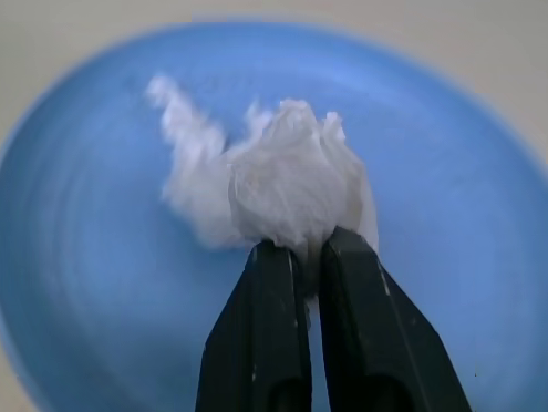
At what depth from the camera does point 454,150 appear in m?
0.20

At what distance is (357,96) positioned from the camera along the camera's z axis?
0.22 metres

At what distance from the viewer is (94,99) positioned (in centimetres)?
17.5

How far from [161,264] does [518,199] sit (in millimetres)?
147

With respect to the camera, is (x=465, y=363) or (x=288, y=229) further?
(x=465, y=363)

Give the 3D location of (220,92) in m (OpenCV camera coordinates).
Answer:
(-0.025, -0.054, 0.207)

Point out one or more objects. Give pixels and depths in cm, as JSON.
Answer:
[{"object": "crumpled white tissue wad", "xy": [290, 183], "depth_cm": 9.0}]

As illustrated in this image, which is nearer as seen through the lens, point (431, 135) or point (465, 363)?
point (465, 363)

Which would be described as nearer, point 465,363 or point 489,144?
point 465,363

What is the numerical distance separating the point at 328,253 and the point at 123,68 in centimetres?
14.5

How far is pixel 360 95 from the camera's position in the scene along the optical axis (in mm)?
222

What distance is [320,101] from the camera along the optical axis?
0.709 ft

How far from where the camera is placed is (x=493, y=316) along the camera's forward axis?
15.8cm

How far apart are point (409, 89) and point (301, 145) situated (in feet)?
0.46

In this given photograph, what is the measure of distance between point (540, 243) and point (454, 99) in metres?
0.08

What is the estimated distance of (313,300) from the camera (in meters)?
0.09

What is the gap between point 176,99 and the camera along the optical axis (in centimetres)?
19.3

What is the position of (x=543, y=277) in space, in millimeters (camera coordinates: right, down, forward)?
(101, 27, 168)
